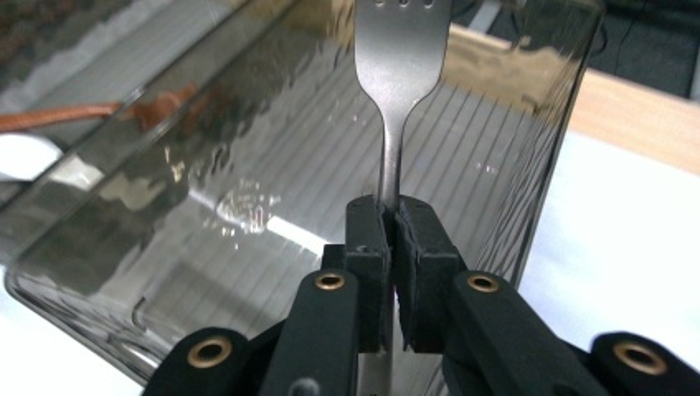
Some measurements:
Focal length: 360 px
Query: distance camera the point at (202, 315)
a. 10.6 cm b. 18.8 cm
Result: b.
